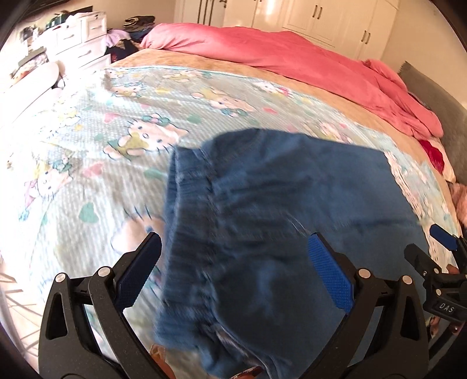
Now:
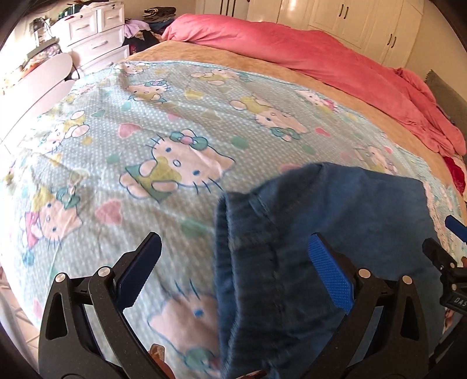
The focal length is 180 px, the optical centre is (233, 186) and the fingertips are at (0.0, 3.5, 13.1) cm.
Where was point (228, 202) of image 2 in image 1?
[177, 151]
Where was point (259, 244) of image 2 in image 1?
[197, 177]
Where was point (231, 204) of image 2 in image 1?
[178, 152]
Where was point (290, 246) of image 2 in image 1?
[224, 179]
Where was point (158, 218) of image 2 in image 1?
[129, 170]
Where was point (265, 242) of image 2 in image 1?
[203, 176]
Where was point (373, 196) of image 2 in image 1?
[318, 156]
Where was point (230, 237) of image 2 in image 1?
[177, 174]
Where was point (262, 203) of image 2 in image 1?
[202, 151]
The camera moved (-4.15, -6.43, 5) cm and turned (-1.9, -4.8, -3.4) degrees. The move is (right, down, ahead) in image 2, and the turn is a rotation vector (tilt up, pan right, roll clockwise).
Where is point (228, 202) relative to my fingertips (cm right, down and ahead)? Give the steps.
Match in image 1: (177, 151)
Lens distortion: small
Without the rotation = (177, 151) rotated by (1.9, 4.8, 3.4) degrees = (195, 143)
Shift in y = 143 - 202 = -59 px
Pixels from centre = 143 - 186 = -43 px
Depth = (focal length * move down - pixels from centre * move ahead) / shift = (180 * (-6.43) - (-43) * 5) / (-59) = (-1157.4 - (-215)) / (-59) = -942.4 / (-59) = 16.0 cm
Right of the camera = (x - centre x) * depth / focal length = (228 - 233) * 16.0 / 180 = -0.4 cm
Down from the camera = (y - centre y) * depth / focal length = (202 - 186) * 16.0 / 180 = 1.4 cm
Offset = (right, down, depth) - fingertips = (-0.4, 1.4, 16.0) - (0.0, 3.5, 13.1) = (-0.4, -2.1, 2.9) cm
Would the fingertips close on that exact spot? no
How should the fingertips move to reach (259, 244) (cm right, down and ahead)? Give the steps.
Match in image 1: (197, 177)
Lens distortion: small
Without the rotation = (197, 177) rotated by (1.9, 4.8, 3.4) degrees = (213, 170)
Shift in y = 170 - 244 = -74 px
Pixels from centre = 170 - 186 = -16 px
Depth = (focal length * move down - pixels from centre * move ahead) / shift = (180 * (-6.43) - (-16) * 5) / (-74) = (-1157.4 - (-80)) / (-74) = -1077.4 / (-74) = 14.6 cm
Right of the camera ≈ 2.2 cm
Down from the camera ≈ 5.0 cm
Offset = (right, down, depth) - fingertips = (2.2, 5.0, 14.6) - (0.0, 3.5, 13.1) = (2.2, 1.5, 1.5) cm
Would the fingertips close on that exact spot? no
